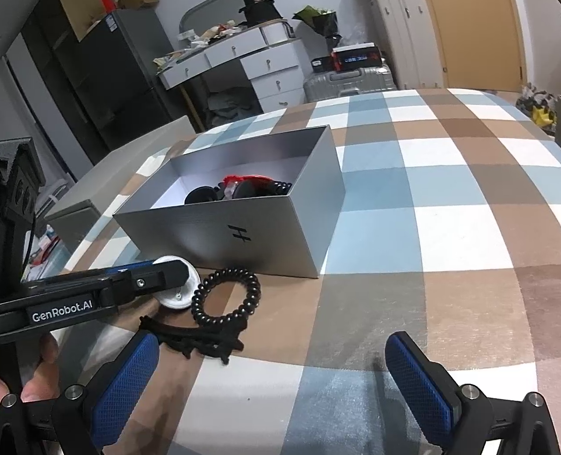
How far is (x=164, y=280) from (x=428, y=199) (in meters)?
0.202

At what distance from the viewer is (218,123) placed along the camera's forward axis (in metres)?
1.897

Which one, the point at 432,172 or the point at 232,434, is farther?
the point at 432,172

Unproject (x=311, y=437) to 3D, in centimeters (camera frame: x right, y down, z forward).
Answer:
(1.5, 9.6, 9.7)

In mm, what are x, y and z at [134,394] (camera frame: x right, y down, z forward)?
(-53, 59, 74)

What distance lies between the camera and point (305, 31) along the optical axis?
1.546 m

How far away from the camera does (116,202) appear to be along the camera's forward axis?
0.449m

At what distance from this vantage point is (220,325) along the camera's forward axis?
15.7 centimetres

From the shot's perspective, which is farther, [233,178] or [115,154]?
[115,154]

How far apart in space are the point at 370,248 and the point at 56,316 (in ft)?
0.617

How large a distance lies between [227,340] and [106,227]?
35.7 centimetres

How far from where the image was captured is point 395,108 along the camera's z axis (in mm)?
362

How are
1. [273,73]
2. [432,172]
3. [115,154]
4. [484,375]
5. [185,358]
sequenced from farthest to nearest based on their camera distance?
[273,73], [115,154], [432,172], [185,358], [484,375]

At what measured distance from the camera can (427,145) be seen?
25.4 centimetres

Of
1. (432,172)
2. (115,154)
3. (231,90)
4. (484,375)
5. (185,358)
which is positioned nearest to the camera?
(484,375)

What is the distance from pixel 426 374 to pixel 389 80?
4.659 ft

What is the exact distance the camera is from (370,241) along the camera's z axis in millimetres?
181

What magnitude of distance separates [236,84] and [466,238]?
7.253ft

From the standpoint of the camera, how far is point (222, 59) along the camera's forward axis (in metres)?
1.453

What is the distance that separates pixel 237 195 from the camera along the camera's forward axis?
19.9 cm

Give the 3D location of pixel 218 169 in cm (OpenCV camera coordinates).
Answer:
(-6.2, -6.0, 26.6)

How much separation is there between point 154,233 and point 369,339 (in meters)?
0.179

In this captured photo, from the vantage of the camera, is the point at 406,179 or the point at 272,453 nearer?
the point at 272,453
